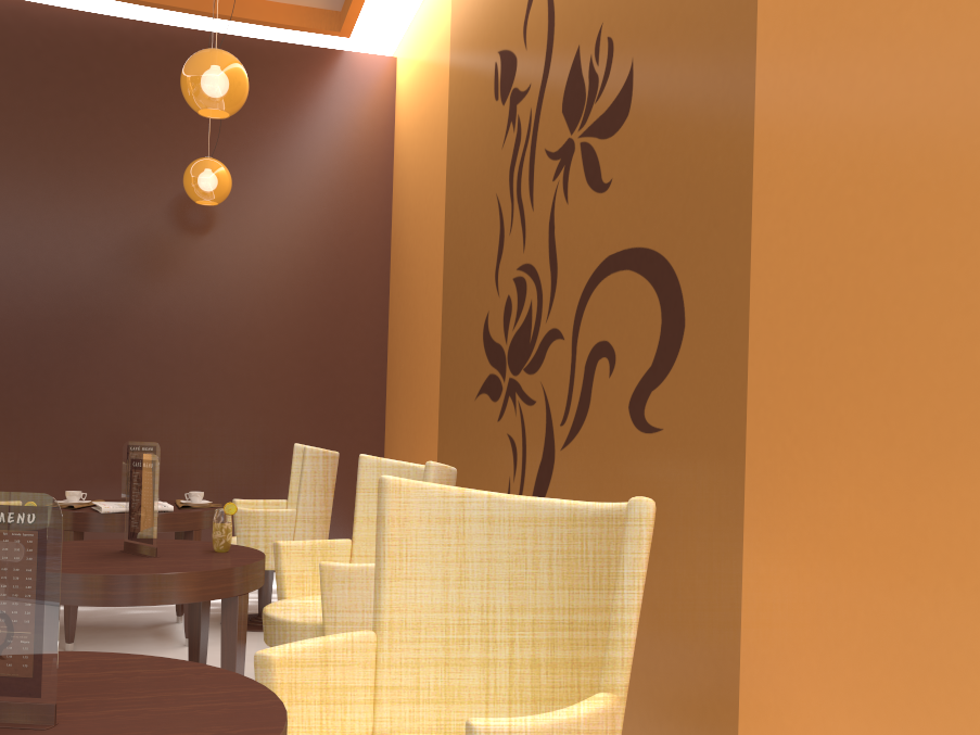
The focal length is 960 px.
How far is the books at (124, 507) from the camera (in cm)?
478.4
